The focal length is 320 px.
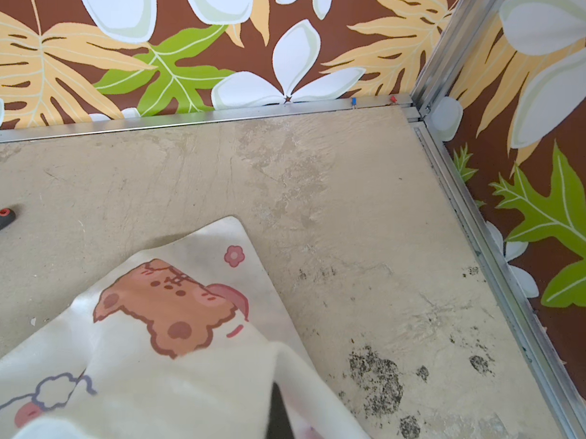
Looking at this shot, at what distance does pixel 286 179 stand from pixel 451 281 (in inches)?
8.58

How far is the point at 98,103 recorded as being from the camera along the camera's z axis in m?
0.423

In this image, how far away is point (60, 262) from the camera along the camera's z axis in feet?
1.055

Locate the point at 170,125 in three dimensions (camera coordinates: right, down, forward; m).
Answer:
(-0.178, -0.127, 0.447)

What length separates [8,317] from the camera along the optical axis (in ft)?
0.947

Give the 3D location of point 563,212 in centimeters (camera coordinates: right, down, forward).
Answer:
(28.6, -0.7, 38.5)

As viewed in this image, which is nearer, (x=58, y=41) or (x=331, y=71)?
(x=58, y=41)

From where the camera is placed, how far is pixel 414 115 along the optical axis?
526mm

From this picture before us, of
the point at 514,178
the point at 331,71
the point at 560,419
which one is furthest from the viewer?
the point at 331,71

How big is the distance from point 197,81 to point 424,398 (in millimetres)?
440

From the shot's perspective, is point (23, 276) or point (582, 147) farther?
point (582, 147)

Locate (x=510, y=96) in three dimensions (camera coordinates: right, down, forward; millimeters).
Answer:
(262, -140, 432)

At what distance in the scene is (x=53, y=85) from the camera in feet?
1.266

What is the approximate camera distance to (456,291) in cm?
37.8

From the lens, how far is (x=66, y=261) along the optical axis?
32.3cm

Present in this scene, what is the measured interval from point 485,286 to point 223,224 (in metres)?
0.299

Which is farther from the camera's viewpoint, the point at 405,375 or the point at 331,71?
the point at 331,71

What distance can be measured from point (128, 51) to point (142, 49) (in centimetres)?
1.7

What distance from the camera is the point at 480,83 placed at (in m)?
0.474

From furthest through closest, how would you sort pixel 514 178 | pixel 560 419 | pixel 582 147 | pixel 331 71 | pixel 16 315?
pixel 331 71 → pixel 514 178 → pixel 582 147 → pixel 560 419 → pixel 16 315

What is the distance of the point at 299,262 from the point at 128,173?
0.238 m

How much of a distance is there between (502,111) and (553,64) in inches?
2.88

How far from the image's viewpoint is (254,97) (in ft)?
1.591
